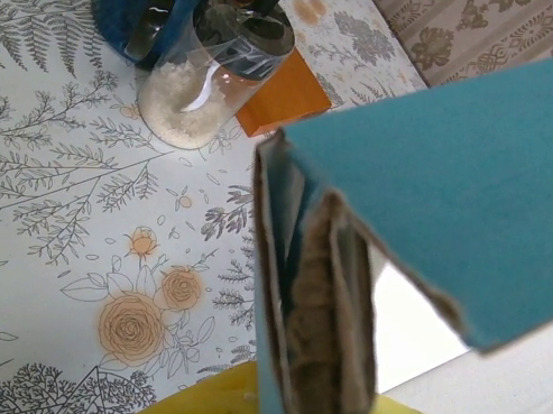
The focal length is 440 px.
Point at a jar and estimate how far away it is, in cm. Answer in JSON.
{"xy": [228, 51], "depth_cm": 25.2}
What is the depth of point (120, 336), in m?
0.25
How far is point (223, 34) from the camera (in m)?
0.25
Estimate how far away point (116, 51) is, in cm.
33.0
